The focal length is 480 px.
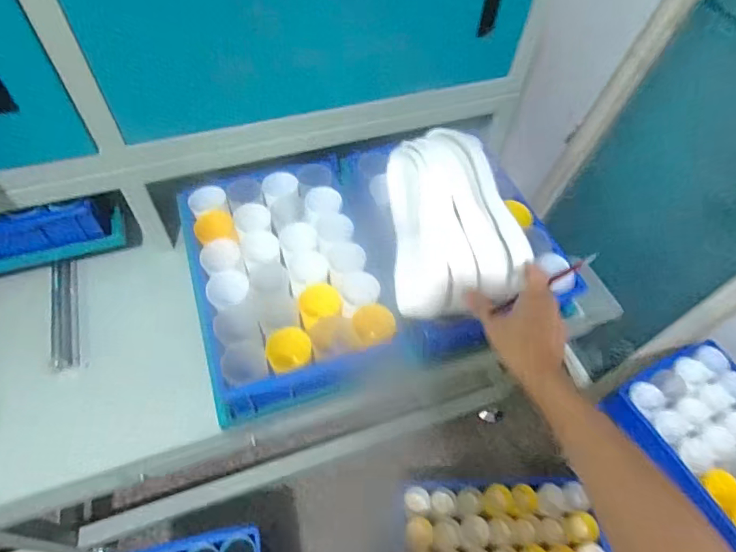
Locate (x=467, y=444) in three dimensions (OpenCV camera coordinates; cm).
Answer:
(28.3, 47.7, 135.7)

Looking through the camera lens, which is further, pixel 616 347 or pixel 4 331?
pixel 616 347

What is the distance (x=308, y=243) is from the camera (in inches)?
31.62

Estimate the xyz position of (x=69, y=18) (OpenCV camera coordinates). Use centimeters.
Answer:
(-38.4, -33.1, 61.4)

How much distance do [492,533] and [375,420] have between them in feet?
1.369

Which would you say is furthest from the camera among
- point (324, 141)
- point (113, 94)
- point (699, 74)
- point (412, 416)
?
point (412, 416)

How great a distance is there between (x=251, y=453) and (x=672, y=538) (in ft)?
3.687

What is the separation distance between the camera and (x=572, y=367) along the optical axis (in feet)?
4.592

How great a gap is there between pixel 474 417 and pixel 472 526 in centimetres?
33.7

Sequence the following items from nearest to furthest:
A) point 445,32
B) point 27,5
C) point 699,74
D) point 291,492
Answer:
point 27,5 < point 445,32 < point 699,74 < point 291,492

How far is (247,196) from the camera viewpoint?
0.849 m

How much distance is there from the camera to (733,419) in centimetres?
94.9

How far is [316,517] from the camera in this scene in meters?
1.217

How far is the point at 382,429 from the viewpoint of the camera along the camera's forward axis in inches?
53.49

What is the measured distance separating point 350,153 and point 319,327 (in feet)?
1.272

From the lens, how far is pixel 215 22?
2.455 feet

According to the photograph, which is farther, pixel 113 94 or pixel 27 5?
pixel 113 94

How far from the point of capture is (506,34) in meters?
0.843

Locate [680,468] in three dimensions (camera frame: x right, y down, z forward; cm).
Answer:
(58.6, 36.0, 89.5)

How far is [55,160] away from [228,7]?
363mm

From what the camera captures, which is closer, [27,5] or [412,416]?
[27,5]

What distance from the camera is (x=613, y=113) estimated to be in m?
1.231

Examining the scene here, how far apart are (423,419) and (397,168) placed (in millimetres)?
843
